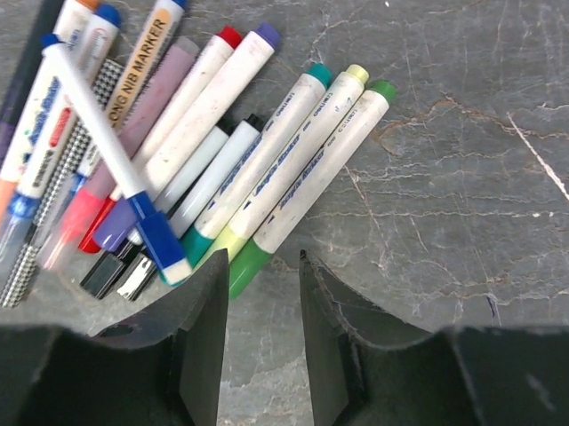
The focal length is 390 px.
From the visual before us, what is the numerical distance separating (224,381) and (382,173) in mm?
132

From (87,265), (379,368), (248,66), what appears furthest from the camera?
(87,265)

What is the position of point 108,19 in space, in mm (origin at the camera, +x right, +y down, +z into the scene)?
(-76, -84, 163)

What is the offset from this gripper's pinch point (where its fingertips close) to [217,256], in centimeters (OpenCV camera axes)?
(-1.5, -0.2, -1.8)

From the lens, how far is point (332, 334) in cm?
7.5

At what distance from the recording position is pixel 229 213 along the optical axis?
0.176 metres

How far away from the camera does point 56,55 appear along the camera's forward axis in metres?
0.147

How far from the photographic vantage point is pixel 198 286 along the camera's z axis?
10.3 centimetres

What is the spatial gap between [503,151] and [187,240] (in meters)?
0.154

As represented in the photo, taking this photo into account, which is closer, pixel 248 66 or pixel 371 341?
pixel 371 341

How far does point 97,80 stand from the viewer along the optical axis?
168 millimetres

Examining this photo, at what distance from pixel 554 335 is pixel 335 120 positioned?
5.60 inches

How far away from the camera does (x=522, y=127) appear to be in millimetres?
183

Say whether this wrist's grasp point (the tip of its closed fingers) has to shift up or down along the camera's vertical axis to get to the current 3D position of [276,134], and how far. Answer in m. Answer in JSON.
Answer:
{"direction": "up", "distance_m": 0.052}

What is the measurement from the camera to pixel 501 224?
0.189 metres

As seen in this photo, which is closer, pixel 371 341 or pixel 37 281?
pixel 371 341

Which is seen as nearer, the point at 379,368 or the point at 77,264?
the point at 379,368

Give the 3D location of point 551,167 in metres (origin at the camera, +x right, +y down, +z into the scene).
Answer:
(0.126, -0.022, 0.186)

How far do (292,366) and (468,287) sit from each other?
9.6cm

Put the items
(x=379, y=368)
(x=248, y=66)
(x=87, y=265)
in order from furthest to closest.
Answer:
(x=87, y=265) > (x=248, y=66) > (x=379, y=368)

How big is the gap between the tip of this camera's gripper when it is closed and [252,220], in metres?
0.031

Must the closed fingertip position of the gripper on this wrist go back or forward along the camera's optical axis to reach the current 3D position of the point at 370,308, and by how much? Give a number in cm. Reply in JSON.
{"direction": "back", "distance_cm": 5.9}

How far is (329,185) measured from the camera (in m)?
0.185

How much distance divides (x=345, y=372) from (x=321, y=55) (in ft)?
0.494

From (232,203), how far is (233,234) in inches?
0.58

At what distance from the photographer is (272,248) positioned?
180mm

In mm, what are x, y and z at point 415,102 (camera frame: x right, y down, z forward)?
(60, -51, 180)
